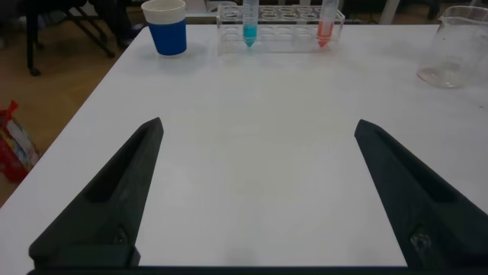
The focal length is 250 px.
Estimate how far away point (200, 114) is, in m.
0.36
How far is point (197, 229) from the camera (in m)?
0.23
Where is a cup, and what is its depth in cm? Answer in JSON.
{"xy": [163, 11], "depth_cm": 41.4}
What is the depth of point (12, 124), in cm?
103.7
